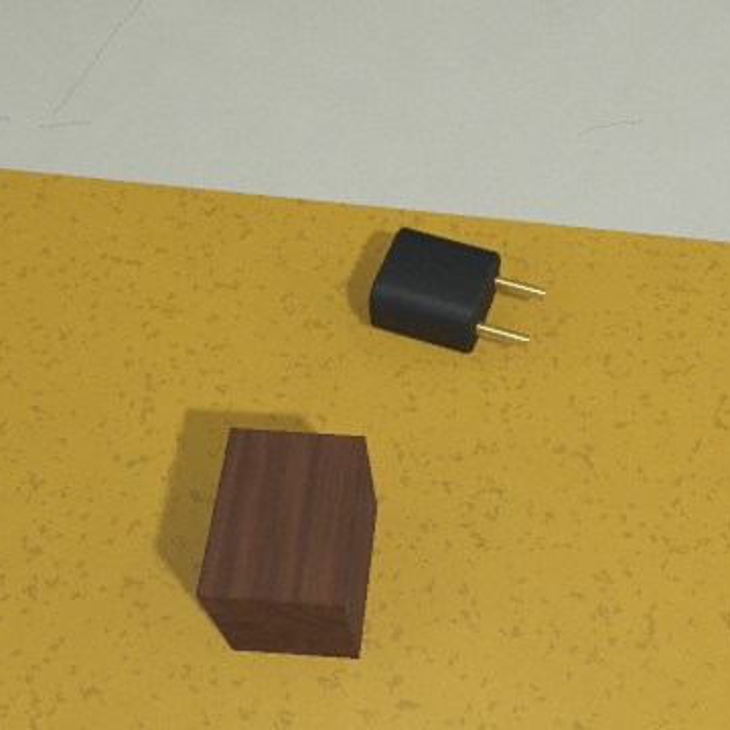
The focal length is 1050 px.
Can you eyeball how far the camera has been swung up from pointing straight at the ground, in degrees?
31°
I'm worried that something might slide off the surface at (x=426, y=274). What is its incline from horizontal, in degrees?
0°
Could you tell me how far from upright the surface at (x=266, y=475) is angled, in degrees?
90°
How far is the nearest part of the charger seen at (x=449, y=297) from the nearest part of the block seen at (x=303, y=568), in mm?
57 millimetres
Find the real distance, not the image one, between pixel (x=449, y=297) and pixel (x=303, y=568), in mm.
107 millimetres
